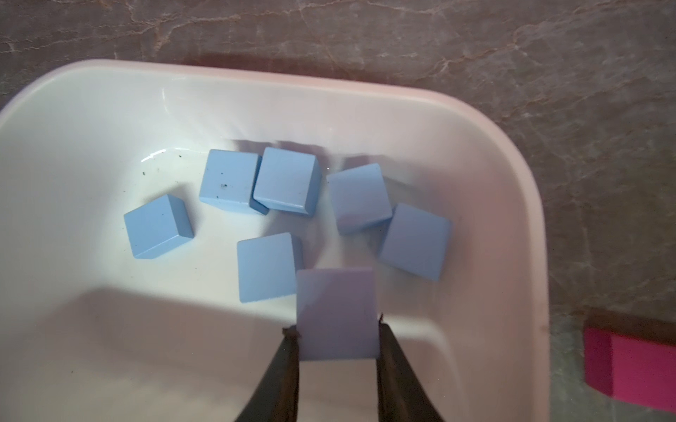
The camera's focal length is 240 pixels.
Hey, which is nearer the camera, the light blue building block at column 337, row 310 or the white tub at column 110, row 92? The light blue building block.
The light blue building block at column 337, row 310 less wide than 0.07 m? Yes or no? Yes.
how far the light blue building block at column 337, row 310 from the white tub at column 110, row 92 6.0 in.
